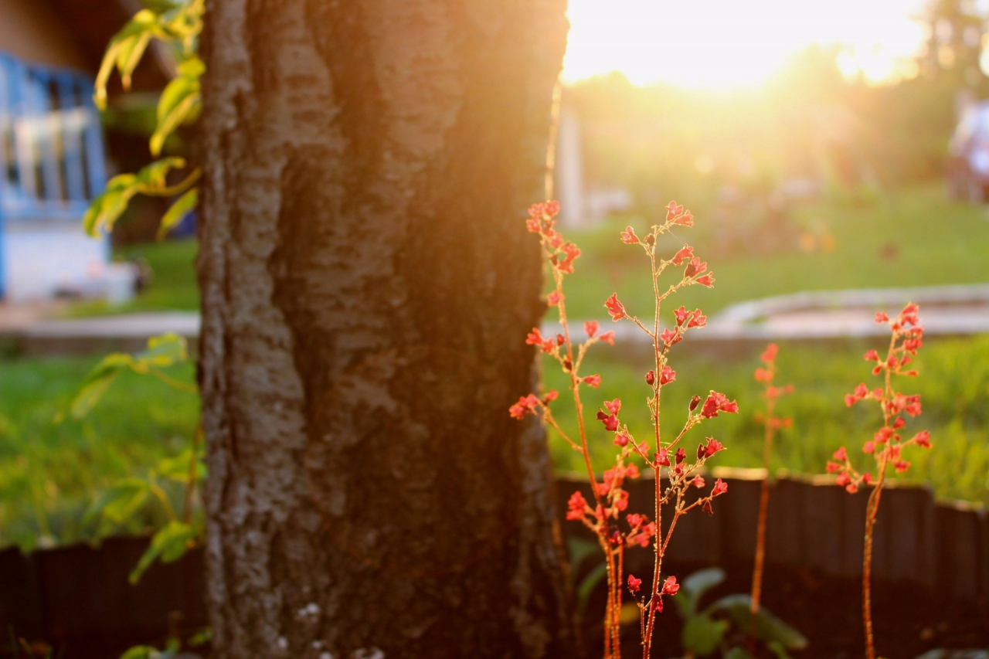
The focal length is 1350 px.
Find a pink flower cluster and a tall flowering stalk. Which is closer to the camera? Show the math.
Pink flower cluster: pixel (888, 404), depth ≈ 114.5 cm
Tall flowering stalk: pixel (767, 453), depth ≈ 142.0 cm
Comparison: 114.5 < 142.0
Closer to the camera: pink flower cluster
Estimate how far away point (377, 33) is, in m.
1.222
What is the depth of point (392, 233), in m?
1.238
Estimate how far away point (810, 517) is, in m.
1.597
